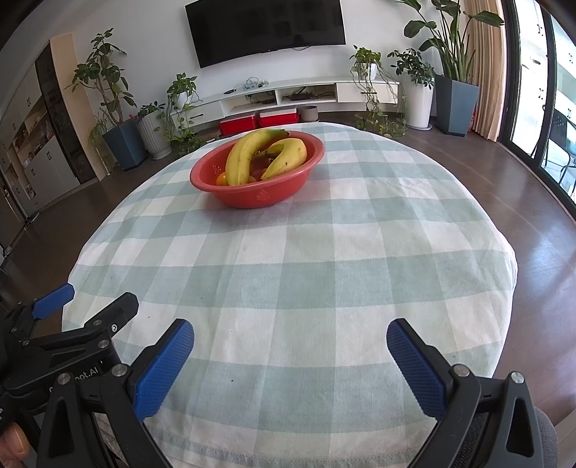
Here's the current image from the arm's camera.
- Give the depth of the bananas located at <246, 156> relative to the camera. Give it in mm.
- 324 mm
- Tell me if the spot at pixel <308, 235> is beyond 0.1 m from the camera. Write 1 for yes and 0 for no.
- 1
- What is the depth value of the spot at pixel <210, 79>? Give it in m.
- 1.941 m
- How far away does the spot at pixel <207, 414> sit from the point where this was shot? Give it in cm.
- 13.4 cm
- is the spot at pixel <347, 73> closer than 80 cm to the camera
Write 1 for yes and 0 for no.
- 0
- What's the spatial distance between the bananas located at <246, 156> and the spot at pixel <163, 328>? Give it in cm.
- 24.9 cm
